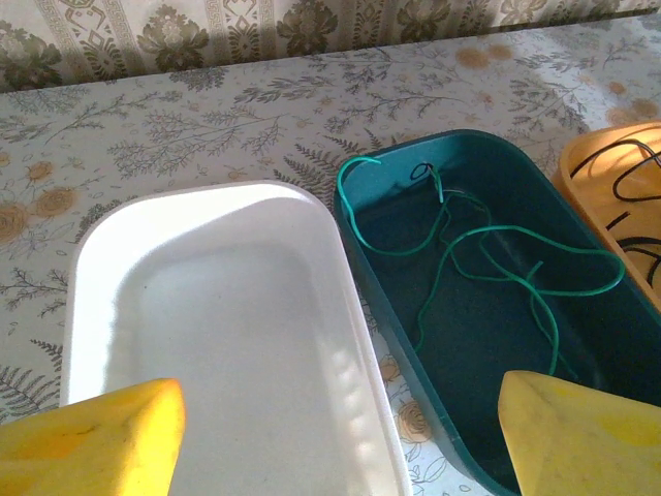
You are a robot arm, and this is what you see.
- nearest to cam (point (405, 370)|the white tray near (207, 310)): Point (405, 370)
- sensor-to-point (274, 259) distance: 318 millimeters
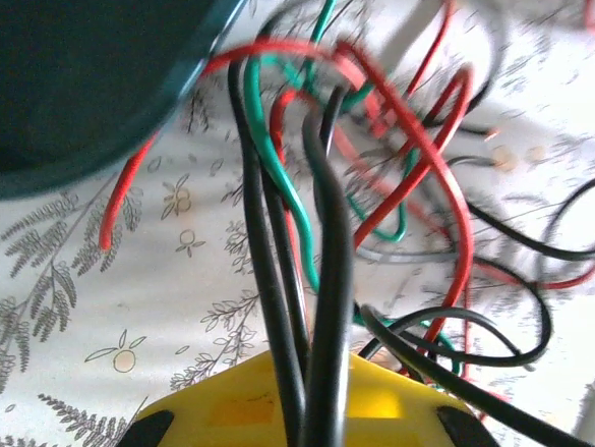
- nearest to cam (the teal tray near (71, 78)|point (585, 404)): The teal tray near (71, 78)
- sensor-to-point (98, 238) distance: 147 millimeters
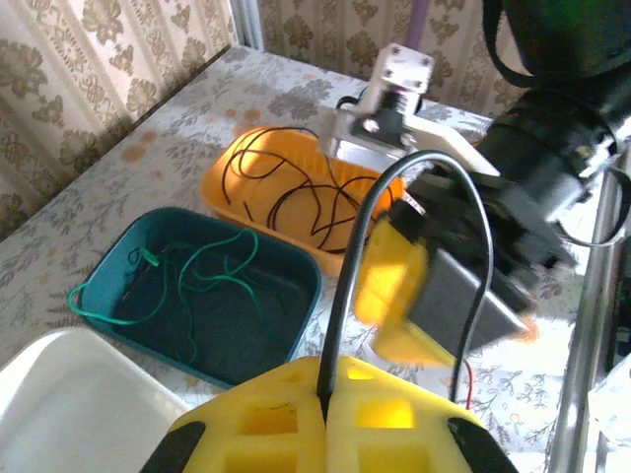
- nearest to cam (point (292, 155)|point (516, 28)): Point (516, 28)
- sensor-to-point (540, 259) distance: 163 millimeters
